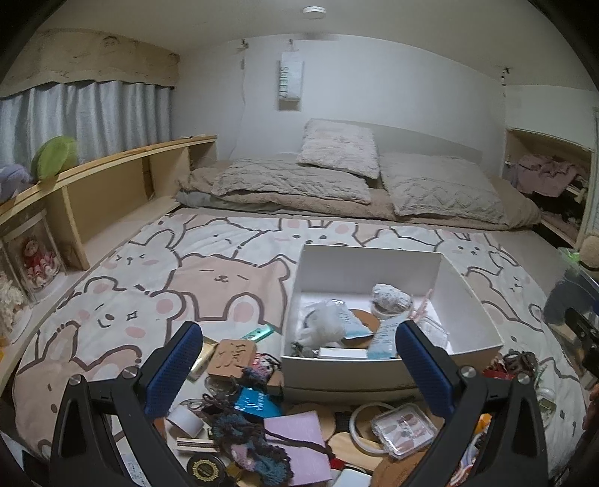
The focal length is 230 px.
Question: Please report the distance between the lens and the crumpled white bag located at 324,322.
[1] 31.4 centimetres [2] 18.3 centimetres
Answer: 1

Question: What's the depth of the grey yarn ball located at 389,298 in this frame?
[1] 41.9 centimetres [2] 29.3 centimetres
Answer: 1

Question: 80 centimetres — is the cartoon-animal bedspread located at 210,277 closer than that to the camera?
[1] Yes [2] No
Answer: 1

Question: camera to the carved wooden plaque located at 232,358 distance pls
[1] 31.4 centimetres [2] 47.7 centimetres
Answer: 1

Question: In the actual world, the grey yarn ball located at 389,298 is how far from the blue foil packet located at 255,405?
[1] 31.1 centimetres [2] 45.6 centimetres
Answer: 1

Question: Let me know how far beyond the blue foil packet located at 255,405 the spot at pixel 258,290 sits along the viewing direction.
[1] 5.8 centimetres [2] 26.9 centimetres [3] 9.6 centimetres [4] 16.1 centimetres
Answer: 2

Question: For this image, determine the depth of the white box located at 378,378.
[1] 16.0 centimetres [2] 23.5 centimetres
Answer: 2

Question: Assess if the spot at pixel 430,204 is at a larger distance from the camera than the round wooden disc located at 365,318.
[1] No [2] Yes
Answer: 2

